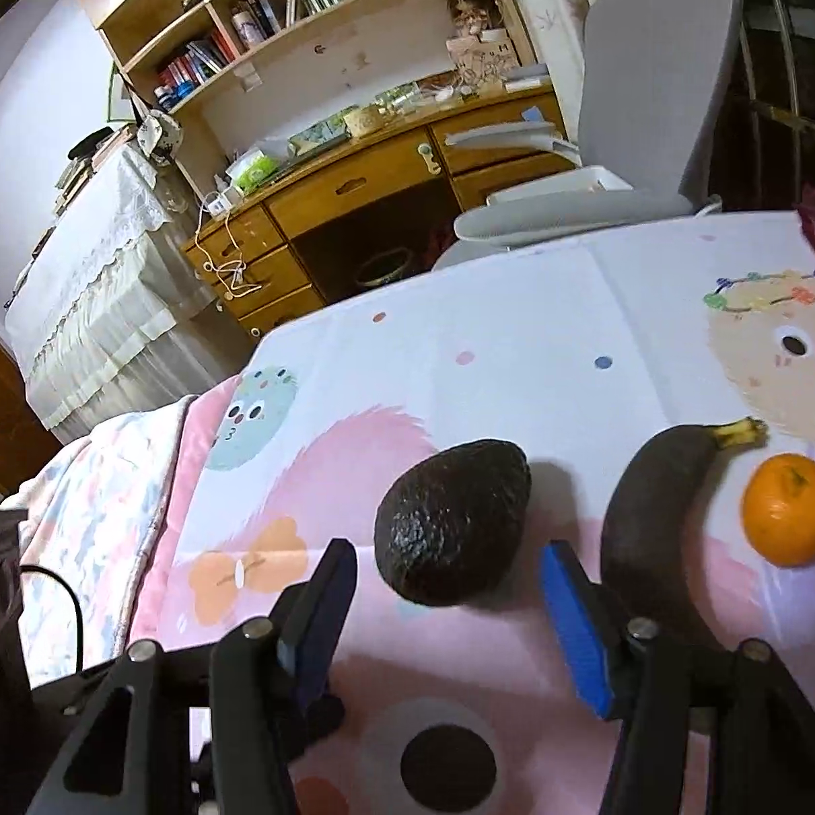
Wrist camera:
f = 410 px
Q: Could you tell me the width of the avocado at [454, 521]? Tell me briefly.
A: In reality, the avocado at [454, 521] is 57 millimeters wide.
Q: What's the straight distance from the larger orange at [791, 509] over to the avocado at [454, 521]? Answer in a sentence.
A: The avocado at [454, 521] lies at a distance from the larger orange at [791, 509] of about 127 millimeters.
